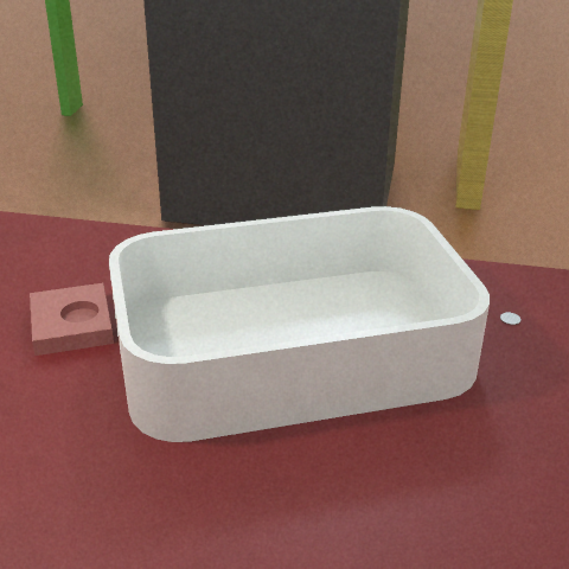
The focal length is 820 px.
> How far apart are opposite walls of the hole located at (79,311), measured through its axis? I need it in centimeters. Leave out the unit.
3.4
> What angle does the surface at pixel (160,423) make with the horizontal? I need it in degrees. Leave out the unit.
90
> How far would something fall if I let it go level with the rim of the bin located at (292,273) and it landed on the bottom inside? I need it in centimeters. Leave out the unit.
6.7
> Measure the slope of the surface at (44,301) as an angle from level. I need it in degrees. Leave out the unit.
0
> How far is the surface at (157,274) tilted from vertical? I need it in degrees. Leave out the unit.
0
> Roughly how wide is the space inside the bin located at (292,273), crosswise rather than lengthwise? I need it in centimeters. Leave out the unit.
17.8
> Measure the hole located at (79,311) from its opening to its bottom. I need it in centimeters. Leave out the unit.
0.9
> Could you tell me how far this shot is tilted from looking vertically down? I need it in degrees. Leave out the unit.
57
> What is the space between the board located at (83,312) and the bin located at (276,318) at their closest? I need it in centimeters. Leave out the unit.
0.4
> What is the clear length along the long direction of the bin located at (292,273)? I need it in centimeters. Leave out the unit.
27.7
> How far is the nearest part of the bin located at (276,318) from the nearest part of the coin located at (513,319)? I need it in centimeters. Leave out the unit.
5.0
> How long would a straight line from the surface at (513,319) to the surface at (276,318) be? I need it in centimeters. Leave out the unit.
21.7
